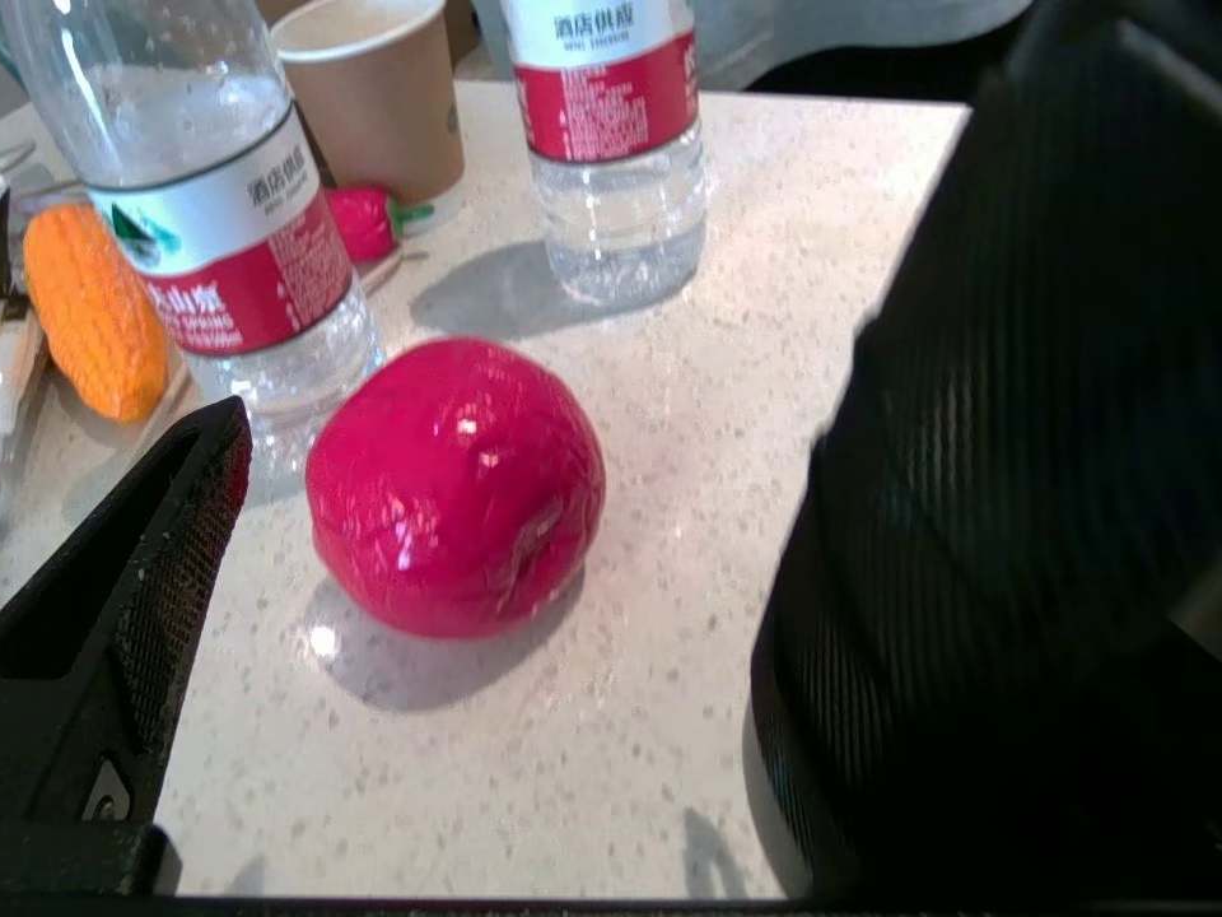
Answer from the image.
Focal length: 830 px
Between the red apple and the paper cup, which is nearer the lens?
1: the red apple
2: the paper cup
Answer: 1: the red apple
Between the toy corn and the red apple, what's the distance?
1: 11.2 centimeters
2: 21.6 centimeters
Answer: 2: 21.6 centimeters
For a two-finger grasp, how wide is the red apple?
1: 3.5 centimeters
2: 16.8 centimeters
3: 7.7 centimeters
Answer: 3: 7.7 centimeters
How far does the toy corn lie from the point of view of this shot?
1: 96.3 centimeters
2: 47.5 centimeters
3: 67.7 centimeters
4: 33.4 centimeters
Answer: 4: 33.4 centimeters
